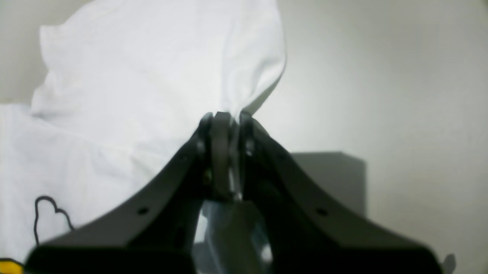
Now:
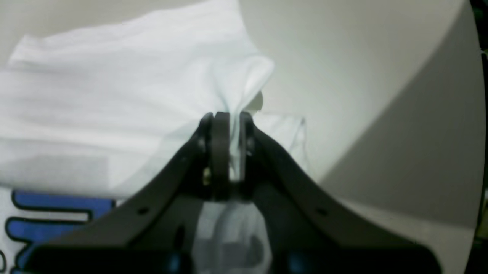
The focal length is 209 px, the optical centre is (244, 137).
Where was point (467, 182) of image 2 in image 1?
out of view
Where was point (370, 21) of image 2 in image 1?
out of view
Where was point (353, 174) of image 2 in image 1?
out of view
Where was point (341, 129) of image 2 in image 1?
out of view
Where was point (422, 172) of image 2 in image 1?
out of view
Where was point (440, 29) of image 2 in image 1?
out of view
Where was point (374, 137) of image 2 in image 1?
out of view
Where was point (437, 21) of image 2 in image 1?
out of view
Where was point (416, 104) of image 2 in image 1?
out of view
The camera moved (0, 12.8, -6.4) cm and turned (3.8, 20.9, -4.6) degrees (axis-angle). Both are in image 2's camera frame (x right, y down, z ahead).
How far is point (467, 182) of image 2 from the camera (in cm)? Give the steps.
Same point in image 1: out of view, so can't triangulate
Estimated depth ≈ 19.4 cm
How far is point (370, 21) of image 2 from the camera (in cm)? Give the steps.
Same point in image 1: out of view, so can't triangulate
Estimated depth ≈ 19.5 cm
